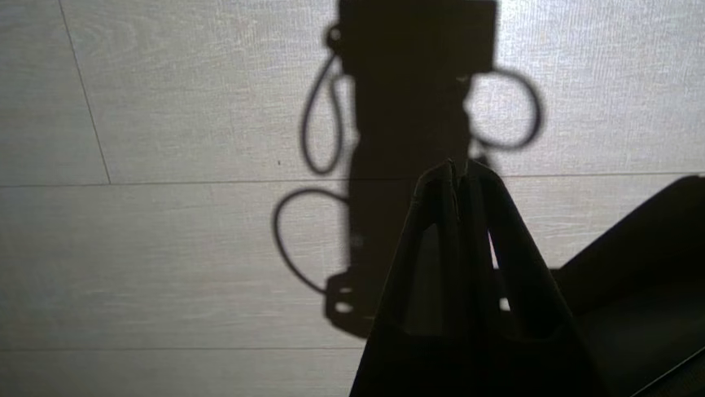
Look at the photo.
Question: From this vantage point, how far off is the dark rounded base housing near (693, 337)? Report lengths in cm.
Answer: 32.0 centimetres

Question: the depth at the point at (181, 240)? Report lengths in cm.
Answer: 54.4 centimetres

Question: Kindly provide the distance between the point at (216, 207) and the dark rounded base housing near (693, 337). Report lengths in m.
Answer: 0.414 metres

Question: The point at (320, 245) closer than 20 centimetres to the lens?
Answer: Nope

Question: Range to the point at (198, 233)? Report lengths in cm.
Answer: 53.9 centimetres

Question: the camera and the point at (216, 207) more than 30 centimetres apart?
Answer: Yep

